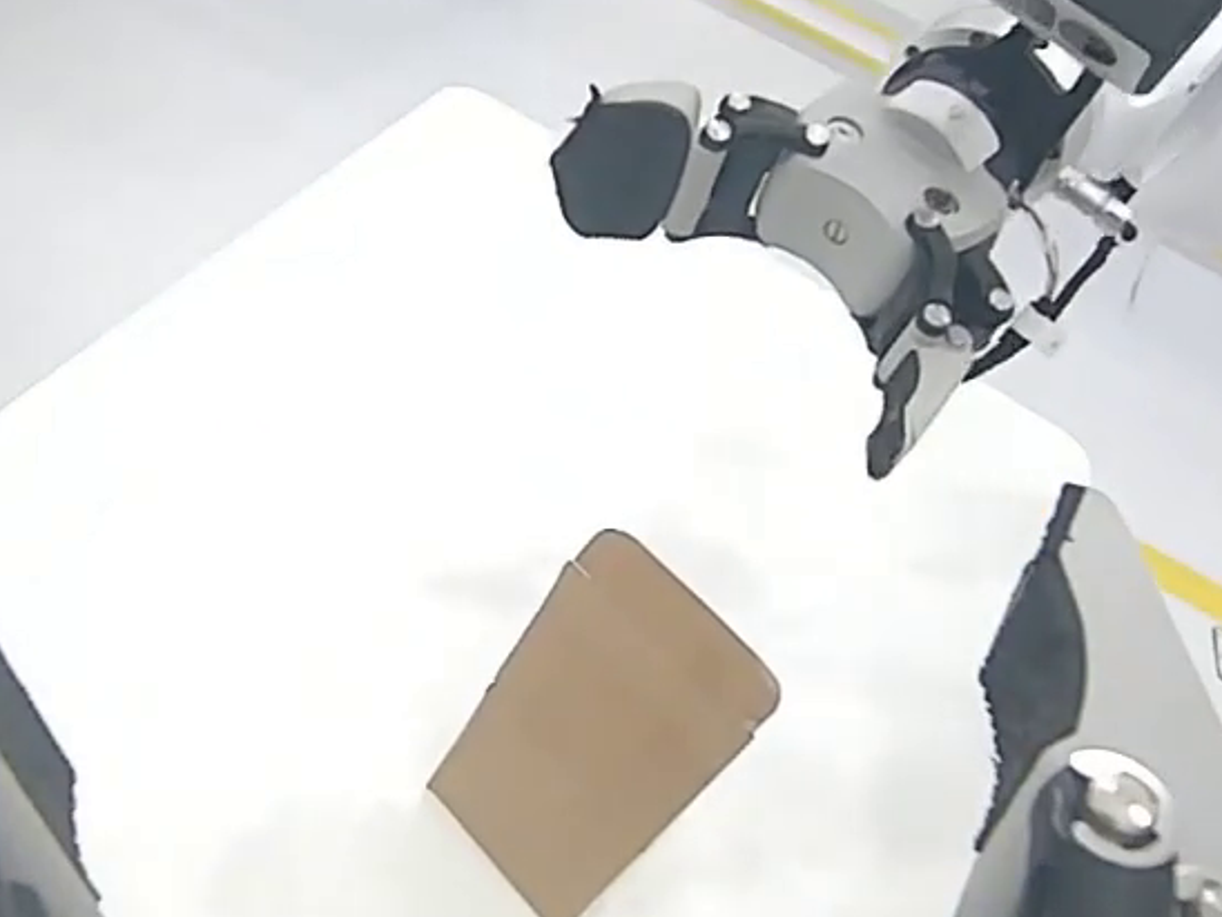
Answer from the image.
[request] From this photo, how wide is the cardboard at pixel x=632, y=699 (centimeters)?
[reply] The cardboard at pixel x=632, y=699: about 7.9 cm.
